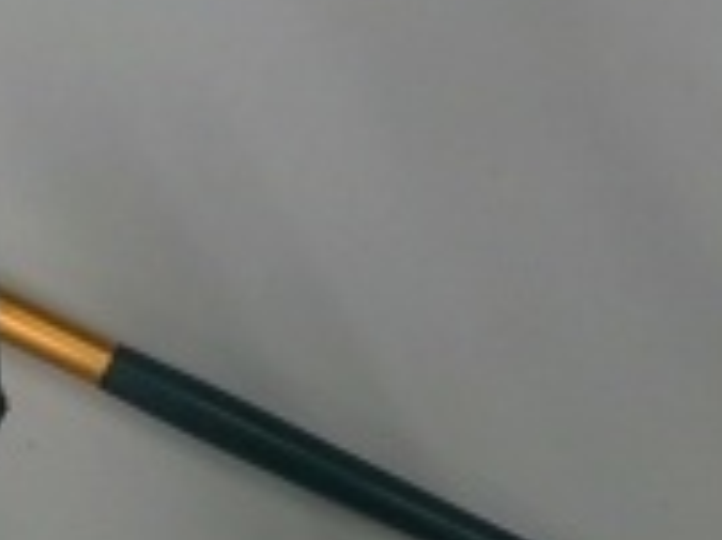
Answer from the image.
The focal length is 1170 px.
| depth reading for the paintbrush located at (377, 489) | 0.18 m |
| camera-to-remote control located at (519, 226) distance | not found |
